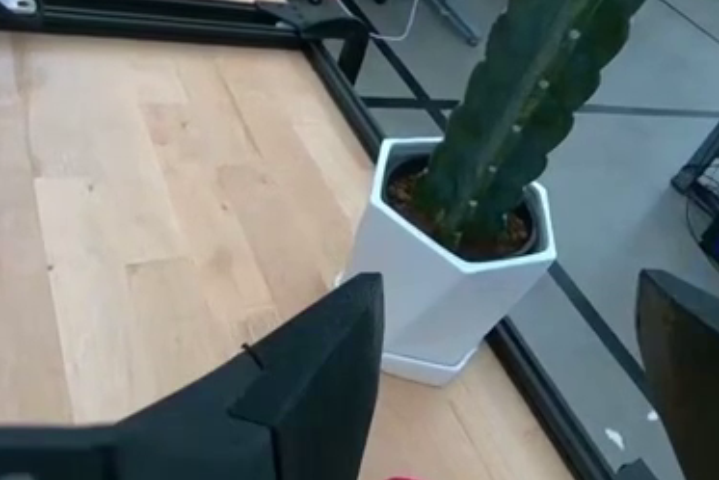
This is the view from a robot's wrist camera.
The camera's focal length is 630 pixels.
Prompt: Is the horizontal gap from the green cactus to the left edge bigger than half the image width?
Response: yes

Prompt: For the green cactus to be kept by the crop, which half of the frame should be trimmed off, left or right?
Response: left

